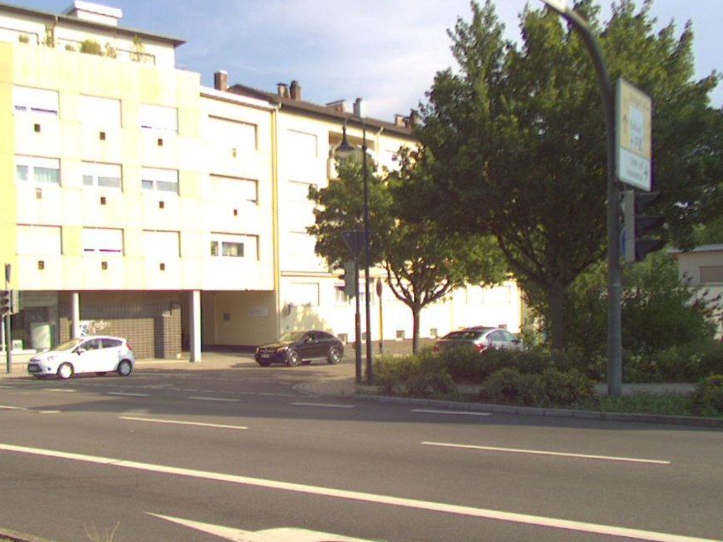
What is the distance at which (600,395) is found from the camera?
48.9ft

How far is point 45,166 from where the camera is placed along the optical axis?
109 ft

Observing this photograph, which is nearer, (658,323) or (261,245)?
(658,323)

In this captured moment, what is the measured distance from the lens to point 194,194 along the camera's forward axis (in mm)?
38018

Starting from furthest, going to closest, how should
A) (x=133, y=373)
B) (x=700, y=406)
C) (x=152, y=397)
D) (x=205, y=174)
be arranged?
1. (x=205, y=174)
2. (x=133, y=373)
3. (x=152, y=397)
4. (x=700, y=406)

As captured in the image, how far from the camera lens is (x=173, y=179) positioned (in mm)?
37420

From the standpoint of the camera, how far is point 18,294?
30.4 metres

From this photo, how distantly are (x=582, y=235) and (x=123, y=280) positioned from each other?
867 inches

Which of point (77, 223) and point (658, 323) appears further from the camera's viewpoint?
point (77, 223)

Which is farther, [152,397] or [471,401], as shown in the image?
[152,397]

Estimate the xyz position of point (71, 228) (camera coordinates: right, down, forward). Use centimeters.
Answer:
(-1224, -177, 3360)

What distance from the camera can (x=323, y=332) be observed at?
150 feet

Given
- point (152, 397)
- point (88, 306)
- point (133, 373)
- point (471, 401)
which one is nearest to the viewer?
point (471, 401)

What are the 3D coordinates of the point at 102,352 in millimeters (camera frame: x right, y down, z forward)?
(-9102, 2763, 27932)

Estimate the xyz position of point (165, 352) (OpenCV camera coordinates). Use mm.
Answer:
(-9453, 3781, 38677)

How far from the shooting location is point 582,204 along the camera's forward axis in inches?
789

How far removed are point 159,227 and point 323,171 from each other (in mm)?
12345

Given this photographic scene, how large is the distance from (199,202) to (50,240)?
7.63 metres

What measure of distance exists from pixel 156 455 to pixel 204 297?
36.8 m

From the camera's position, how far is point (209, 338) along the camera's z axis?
45.7m

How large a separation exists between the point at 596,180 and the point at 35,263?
75.1 ft

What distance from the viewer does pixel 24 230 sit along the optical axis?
32.3 metres

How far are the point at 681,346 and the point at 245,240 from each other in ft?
86.6
